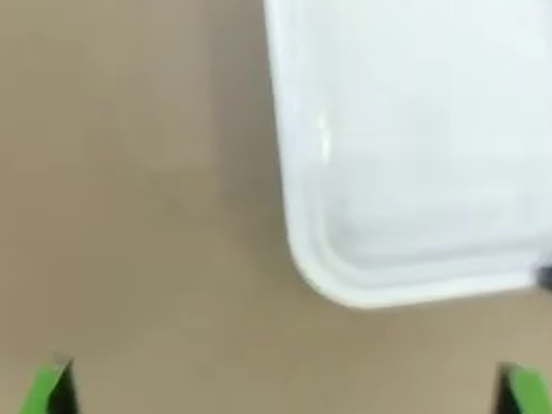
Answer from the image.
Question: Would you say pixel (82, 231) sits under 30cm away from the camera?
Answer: No

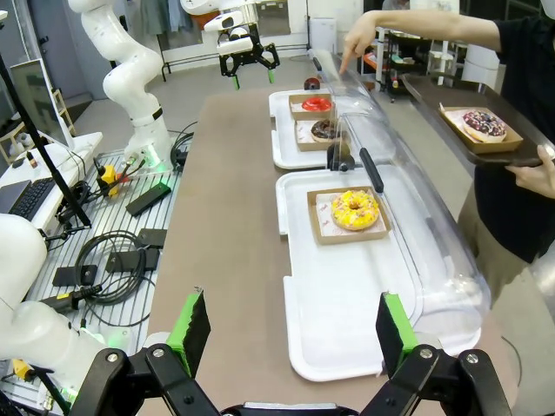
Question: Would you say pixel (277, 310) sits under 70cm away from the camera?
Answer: Yes

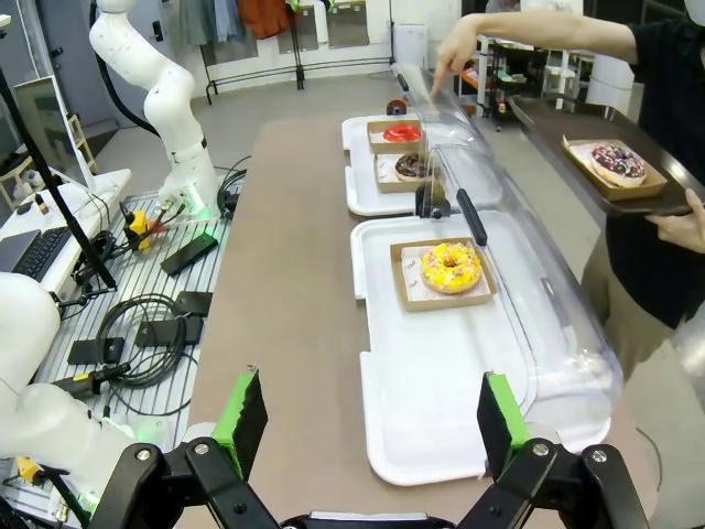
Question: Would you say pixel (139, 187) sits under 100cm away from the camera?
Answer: No

